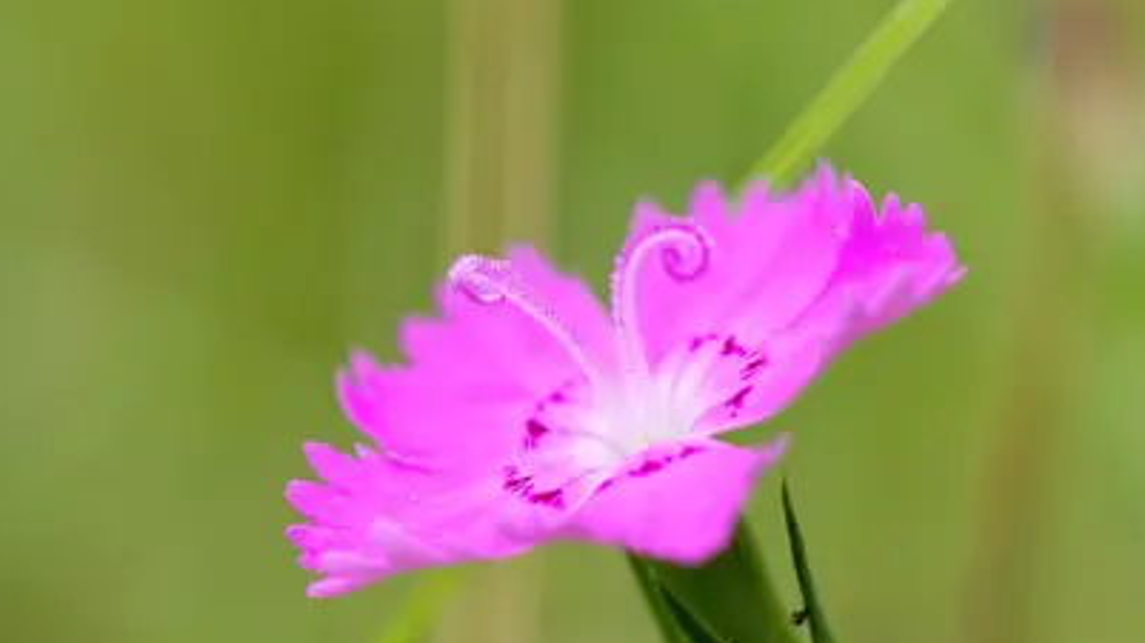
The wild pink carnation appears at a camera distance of 12.2 cm.
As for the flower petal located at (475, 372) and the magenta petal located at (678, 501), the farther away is the flower petal.
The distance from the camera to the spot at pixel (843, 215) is 11.1 cm.
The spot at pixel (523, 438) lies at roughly 12.1 cm from the camera.
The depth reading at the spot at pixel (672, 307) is 12.2 cm.
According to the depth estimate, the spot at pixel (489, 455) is 11.9 cm from the camera.
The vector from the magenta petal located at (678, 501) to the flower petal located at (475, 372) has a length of 2.2 cm.
